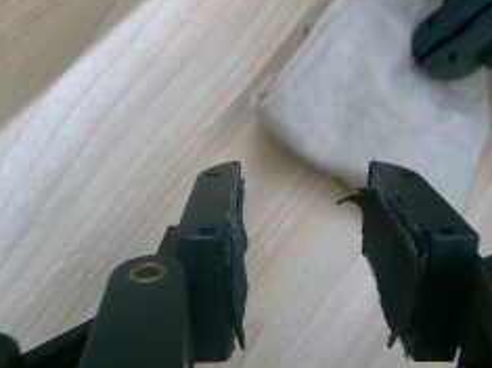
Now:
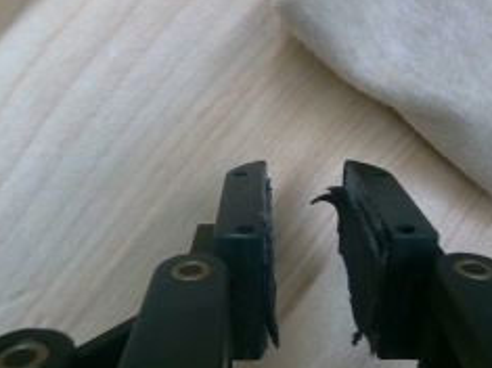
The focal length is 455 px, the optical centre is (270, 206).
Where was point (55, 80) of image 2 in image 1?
[101, 105]
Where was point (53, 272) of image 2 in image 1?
[97, 239]
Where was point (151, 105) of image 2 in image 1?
[169, 124]
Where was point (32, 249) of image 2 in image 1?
[83, 223]
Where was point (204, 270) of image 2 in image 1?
on the gripper
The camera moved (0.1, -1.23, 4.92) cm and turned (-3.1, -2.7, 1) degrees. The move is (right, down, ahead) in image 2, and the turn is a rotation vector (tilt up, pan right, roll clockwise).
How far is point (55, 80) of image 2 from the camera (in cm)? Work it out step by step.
Match in image 1: (101, 105)
Lens distortion: small
Without the rotation = (101, 105) rotated by (3.1, 2.7, -1) degrees = (121, 84)
Parallax in x = 121 − 55 = 66 px
Pixels from centre = 121 − 270 = -149 px
Depth = (focal length × move right − pixels from centre × move ahead) ÷ parallax = (455 × 0.1 − (-149) × 4.92) ÷ 66 = (45.5 − (-733.08)) ÷ 66 = 778.58 ÷ 66 = 11.8 cm
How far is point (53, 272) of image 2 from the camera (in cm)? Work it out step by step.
Match in image 1: (97, 239)
Lens distortion: small
Without the rotation = (97, 239) rotated by (3.1, 2.7, -1) degrees = (122, 217)
Parallax in x = 122 − 53 = 69 px
Pixels from centre = 122 − 270 = -148 px
Depth = (focal length × move right − pixels from centre × move ahead) ÷ parallax = (455 × 0.1 − (-148) × 4.92) ÷ 69 = (45.5 − (-728.16)) ÷ 69 = 773.66 ÷ 69 = 11.2 cm
